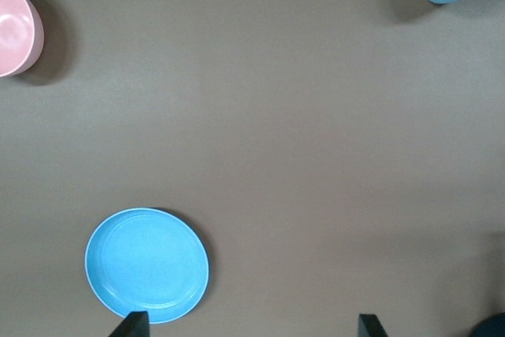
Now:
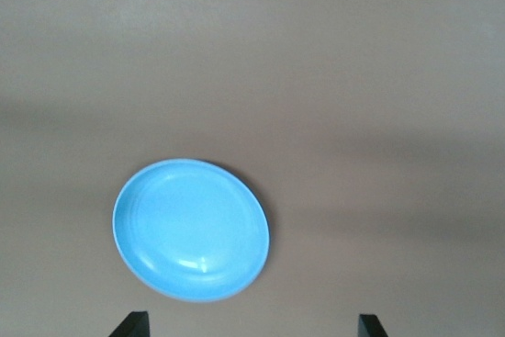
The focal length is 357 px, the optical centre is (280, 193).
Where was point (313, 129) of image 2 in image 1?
[226, 173]
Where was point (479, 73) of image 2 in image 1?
[336, 116]
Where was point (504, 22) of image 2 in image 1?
[342, 80]
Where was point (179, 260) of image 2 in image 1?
[140, 291]
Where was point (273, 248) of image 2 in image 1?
[213, 273]
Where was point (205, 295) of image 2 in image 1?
[164, 318]
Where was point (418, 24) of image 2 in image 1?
[284, 90]
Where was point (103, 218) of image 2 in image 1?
[78, 265]
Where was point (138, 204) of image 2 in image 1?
[103, 249]
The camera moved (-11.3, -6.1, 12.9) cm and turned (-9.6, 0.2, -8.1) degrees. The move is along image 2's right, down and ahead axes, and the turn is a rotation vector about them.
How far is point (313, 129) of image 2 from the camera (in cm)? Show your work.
Match in image 1: (226, 173)
Lens distortion: small
Without the rotation = (226, 173) rotated by (9.6, -0.2, 8.1) degrees = (231, 104)
Shift in x = 231 − 313 = -82 px
Pixels from centre = 231 − 280 = -49 px
Depth = (focal length × move right − pixels from centre × move ahead) ÷ shift = (357 × (-11.3) − (-49) × 12.9) ÷ (-82) = (-4034.1 − (-632.1)) ÷ (-82) = -3402 ÷ (-82) = 41.5 cm
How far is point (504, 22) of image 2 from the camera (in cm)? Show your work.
Match in image 1: (342, 80)
Lens distortion: small
Without the rotation = (342, 80) rotated by (9.6, -0.2, 8.1) degrees = (366, 21)
Shift in x = 366 − 504 = -138 px
Pixels from centre = 366 − 280 = 86 px
Depth = (focal length × move right − pixels from centre × move ahead) ÷ shift = (357 × (-11.3) − 86 × 12.9) ÷ (-138) = (-4034.1 − 1109.4) ÷ (-138) = -5143.5 ÷ (-138) = 37.3 cm
